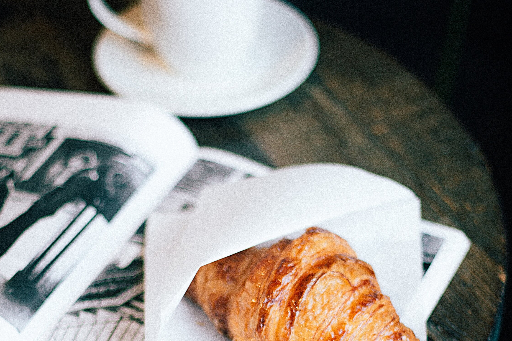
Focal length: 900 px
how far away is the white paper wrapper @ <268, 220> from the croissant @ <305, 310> 57 mm
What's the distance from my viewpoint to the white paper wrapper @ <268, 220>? 490 mm
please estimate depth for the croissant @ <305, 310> 466 mm
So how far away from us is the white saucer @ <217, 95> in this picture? 642 mm
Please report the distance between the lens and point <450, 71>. 813 mm
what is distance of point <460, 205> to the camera 568 mm
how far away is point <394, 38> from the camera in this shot 837 mm
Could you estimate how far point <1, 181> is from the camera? 584 mm
